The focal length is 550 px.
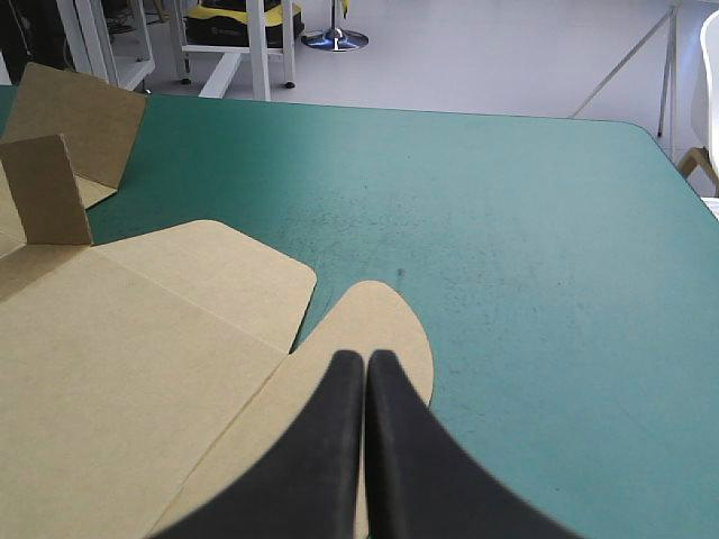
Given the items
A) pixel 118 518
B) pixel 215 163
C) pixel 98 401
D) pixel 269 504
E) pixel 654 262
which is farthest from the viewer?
pixel 215 163

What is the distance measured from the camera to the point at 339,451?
0.261ft

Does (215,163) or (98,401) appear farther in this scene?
(215,163)

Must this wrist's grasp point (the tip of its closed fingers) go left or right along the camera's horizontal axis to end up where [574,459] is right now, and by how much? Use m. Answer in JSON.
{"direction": "right", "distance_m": 0.126}

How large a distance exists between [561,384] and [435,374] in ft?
0.277

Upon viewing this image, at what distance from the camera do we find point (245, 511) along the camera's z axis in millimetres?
64

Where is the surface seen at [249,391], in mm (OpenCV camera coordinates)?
(-68, 93, 351)

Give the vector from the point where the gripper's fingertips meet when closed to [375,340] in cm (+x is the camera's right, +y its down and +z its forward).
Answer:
(1.1, 3.8, 27.7)

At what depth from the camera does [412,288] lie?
1.471ft

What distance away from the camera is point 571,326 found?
1.384 ft

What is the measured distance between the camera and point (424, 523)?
0.202ft

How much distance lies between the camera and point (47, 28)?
219.4cm

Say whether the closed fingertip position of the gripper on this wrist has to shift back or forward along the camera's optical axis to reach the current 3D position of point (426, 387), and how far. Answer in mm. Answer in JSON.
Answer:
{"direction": "forward", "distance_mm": 244}

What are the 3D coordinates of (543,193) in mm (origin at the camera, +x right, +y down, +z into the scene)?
(193, -52, 582)

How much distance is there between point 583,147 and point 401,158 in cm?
22.9

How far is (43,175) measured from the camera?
1.462ft

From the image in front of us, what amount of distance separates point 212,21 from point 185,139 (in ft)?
7.761

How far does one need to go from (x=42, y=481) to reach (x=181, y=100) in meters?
0.554

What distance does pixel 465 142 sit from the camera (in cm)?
67.7

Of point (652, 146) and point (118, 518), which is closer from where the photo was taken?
point (118, 518)

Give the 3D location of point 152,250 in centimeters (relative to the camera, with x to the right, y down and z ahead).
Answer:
(-17.3, 0.6, 47.0)

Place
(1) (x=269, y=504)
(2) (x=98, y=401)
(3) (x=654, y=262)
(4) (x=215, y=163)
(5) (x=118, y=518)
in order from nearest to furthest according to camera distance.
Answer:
(1) (x=269, y=504)
(5) (x=118, y=518)
(2) (x=98, y=401)
(3) (x=654, y=262)
(4) (x=215, y=163)

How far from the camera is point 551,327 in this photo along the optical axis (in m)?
0.420

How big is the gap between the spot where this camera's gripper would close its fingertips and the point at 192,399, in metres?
0.250

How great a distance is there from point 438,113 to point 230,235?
37.2cm

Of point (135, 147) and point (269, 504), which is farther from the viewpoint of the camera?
point (135, 147)

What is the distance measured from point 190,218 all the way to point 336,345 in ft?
0.689
